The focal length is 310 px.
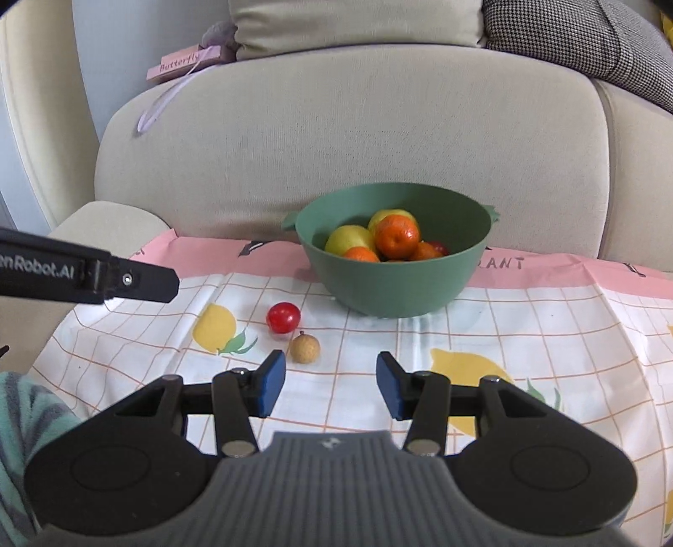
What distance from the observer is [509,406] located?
0.233ft

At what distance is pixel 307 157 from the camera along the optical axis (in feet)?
1.36

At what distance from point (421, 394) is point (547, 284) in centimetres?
30.9

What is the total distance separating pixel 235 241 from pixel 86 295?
39.3cm

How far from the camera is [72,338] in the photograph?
29.5 cm

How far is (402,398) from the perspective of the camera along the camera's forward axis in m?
0.09

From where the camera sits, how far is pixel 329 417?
0.743ft

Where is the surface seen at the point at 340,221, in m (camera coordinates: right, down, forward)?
(0.008, -0.076, 0.384)

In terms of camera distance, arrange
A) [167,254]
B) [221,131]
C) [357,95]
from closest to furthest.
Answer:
1. [357,95]
2. [221,131]
3. [167,254]

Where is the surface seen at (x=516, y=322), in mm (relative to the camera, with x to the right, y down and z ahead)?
(180, 39, 272)

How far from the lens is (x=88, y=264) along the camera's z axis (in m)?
0.08

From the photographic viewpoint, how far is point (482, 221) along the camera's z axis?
0.29 metres

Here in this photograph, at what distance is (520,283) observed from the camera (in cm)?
31.4

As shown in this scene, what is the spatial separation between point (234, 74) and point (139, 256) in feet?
1.10

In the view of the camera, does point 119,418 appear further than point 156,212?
No

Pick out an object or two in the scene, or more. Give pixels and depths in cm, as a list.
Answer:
- small red fruit (284,317): 28.8 cm
- cloth (525,332): 26.0 cm
- tan longan (304,348): 25.9 cm
- green bowl (390,290): 24.9 cm

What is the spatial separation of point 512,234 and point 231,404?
0.44 metres

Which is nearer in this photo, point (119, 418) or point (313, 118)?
point (119, 418)
